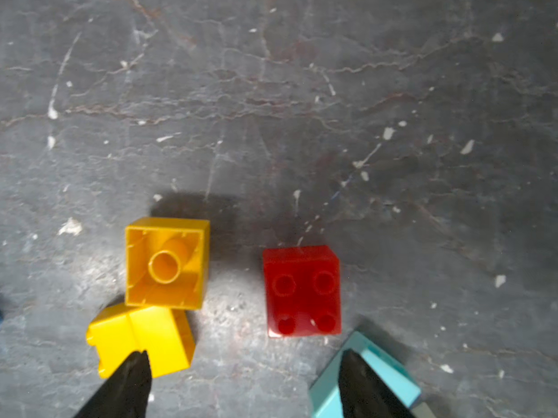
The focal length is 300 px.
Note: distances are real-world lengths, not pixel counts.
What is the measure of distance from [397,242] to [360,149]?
0.04 m

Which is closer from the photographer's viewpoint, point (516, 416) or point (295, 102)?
point (295, 102)

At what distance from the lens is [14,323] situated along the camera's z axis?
0.14m

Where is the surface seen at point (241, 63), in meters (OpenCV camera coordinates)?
(-0.017, -0.061, 0.132)

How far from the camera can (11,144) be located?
0.13 m

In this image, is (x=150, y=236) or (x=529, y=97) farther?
(x=529, y=97)

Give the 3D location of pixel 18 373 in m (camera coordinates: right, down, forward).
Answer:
(-0.134, 0.079, 0.145)

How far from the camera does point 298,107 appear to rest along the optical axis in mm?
137

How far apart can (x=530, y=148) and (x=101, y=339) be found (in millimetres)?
211

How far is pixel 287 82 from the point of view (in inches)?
5.31

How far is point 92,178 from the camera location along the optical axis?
0.439ft

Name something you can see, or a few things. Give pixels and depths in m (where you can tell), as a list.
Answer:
- light blue brick (391, 379)
- red brick (300, 290): 0.129 m
- yellow brick (141, 339): 0.132 m

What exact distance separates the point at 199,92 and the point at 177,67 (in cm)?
1.4

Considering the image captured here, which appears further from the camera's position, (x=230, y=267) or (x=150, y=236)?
(x=230, y=267)

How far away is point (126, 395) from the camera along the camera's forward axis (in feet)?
0.25

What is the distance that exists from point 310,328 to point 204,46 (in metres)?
0.12

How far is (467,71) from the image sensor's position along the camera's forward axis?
0.463 ft

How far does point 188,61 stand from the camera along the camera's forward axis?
0.425 ft
